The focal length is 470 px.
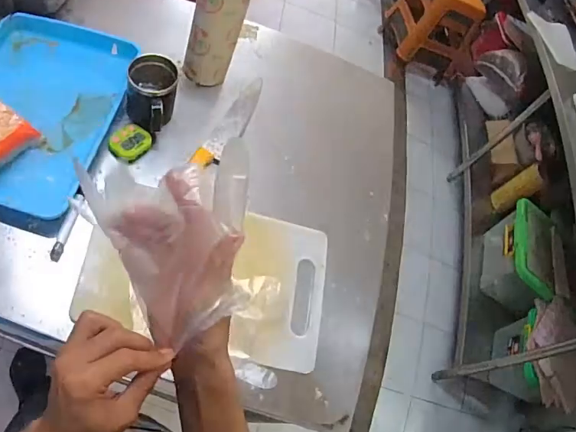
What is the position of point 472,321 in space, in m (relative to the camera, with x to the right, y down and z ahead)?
(0.756, 0.378, 1.730)

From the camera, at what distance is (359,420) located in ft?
5.131

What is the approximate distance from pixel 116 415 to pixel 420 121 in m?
2.159

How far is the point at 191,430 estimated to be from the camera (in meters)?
0.372

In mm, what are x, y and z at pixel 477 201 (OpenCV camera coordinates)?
(848, -76, 1947)

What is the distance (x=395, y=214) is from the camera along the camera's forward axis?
197.4 cm

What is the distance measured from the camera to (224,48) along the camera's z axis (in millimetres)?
808

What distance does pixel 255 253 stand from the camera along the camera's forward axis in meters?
0.782

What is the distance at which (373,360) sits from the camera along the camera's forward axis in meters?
1.604

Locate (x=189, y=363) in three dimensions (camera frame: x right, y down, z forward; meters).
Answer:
(-0.073, 0.115, 0.347)

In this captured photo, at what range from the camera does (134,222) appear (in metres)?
0.364

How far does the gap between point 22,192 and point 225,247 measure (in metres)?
0.485

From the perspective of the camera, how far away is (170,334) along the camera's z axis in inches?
14.06

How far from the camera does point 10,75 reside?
736 millimetres
